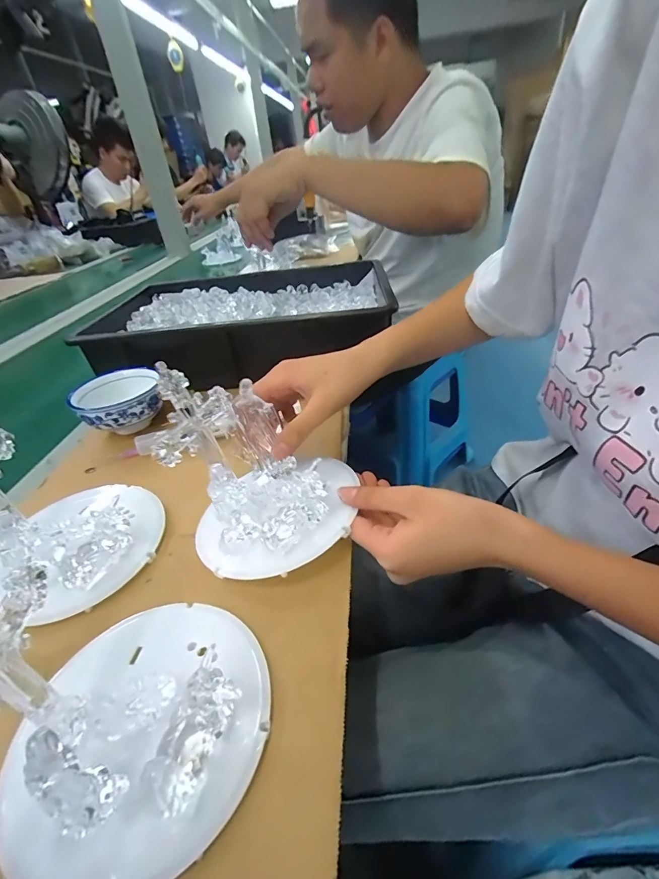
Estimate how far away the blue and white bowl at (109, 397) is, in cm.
46.1
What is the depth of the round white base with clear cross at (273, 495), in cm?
28.3
